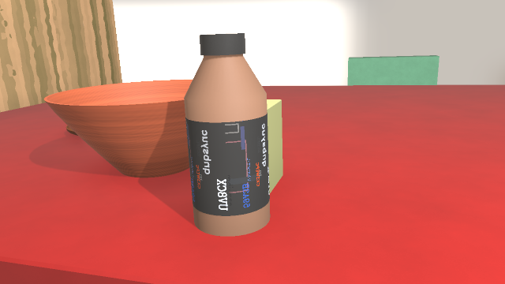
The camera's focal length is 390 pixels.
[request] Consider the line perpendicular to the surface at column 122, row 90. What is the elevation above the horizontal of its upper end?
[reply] Roughly 29°
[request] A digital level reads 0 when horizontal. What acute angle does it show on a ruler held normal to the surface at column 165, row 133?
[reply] Roughly 35°
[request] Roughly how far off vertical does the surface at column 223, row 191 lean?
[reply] Roughly 0°
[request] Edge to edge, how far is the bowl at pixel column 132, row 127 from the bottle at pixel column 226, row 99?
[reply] Roughly 1.4 inches
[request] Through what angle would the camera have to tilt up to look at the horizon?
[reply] Roughly 15°
